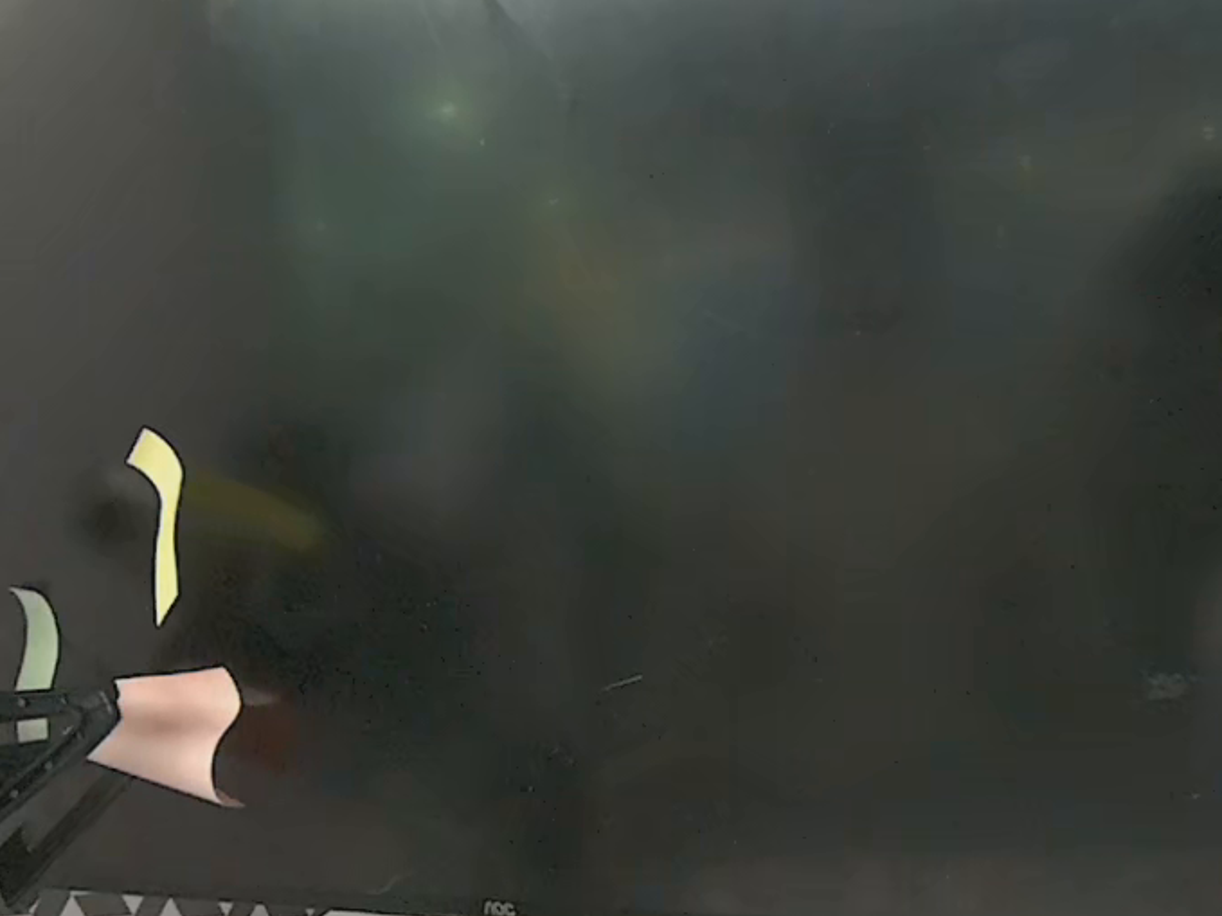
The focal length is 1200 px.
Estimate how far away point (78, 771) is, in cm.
53.6
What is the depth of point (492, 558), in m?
0.370
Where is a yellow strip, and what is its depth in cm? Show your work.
Position in the image: (146, 452)
Endpoints: (148, 428), (178, 595)
Size in the image = √((178 - 148)² + (595 - 428)²) = 170 px
Actual size ≈ 6.0 cm
Depth = focal length · actual size / size in the image = 1200 · 6.0 / 170 = 42.4 cm
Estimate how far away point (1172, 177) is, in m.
0.245
